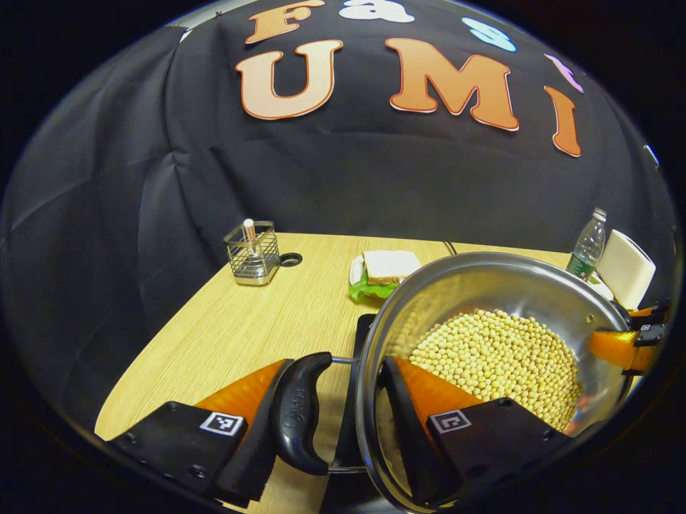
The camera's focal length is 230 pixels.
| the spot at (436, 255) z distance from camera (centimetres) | 52 |
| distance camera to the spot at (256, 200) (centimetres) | 62 |
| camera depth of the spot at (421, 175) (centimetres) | 51 |
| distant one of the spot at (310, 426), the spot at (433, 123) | spot at (433, 123) |
